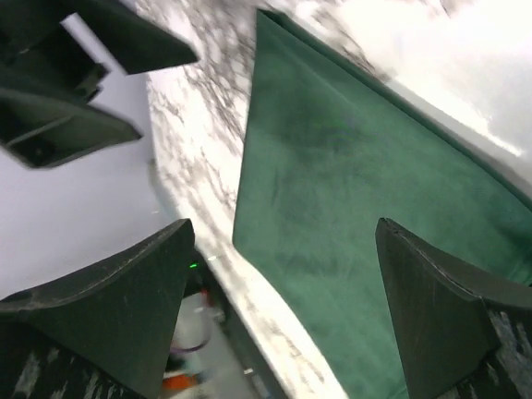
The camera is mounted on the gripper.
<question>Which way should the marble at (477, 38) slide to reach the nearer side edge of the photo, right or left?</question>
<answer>right</answer>
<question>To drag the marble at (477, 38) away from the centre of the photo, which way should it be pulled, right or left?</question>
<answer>right</answer>
